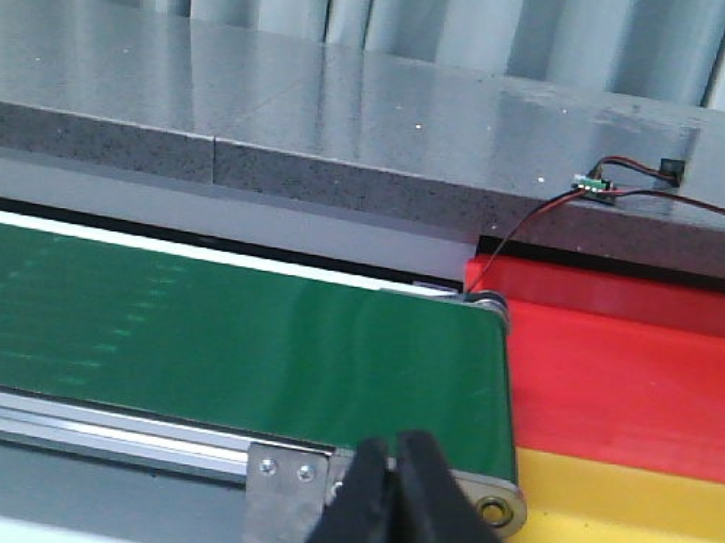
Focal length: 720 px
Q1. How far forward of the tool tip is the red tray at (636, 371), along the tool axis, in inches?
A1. about 14.6 inches

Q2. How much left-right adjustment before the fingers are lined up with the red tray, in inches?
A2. right 6.8 inches

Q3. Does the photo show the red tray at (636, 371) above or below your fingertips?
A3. above

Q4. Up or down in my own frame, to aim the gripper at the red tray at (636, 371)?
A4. down

